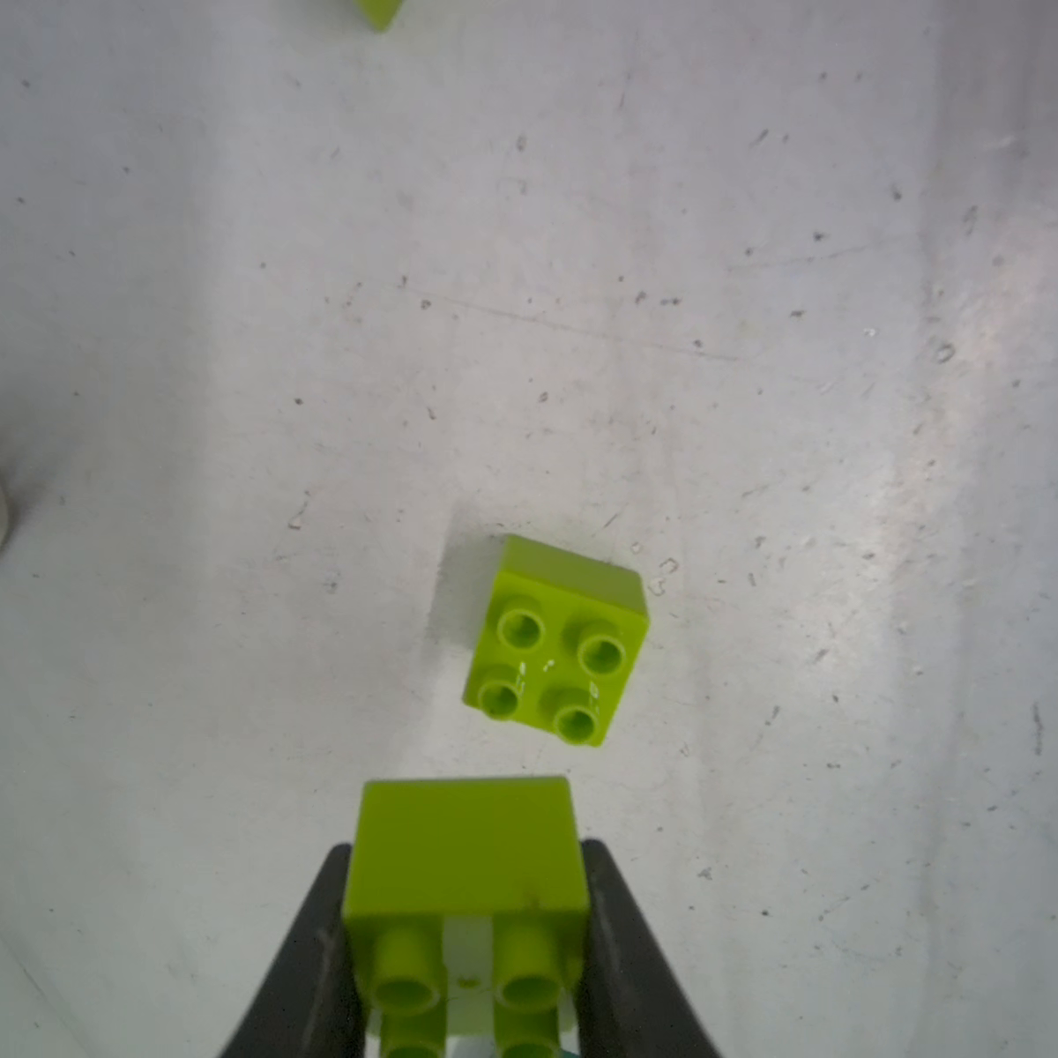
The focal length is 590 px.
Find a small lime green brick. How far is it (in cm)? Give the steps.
Pixel: (563, 633)
Endpoints: (485, 622), (632, 666)
Size in pixels = sqrt((632 - 485)^2 + (666 - 622)^2) = 153 px
Physical size ≈ 2.7 cm
Depth = focal length * physical size / size in pixels = 590 * 2.7 / 153 = 10.4 cm
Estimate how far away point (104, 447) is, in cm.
12.9
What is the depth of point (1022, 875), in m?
0.14
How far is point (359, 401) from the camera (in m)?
0.12
